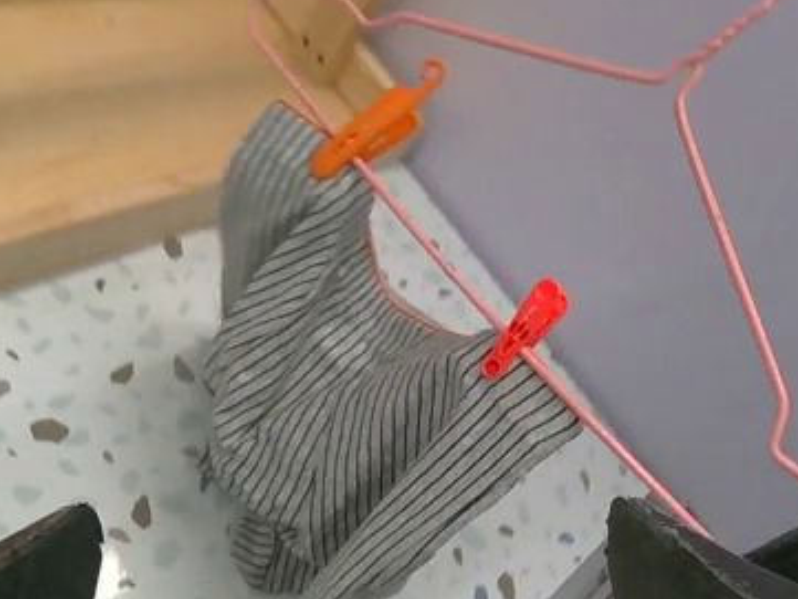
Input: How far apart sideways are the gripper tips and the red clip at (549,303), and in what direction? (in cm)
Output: Right: 6.9 centimeters.
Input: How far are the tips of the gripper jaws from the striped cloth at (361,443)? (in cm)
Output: 25.5 centimeters.
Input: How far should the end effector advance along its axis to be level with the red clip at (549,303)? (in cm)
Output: 17.8 centimeters.
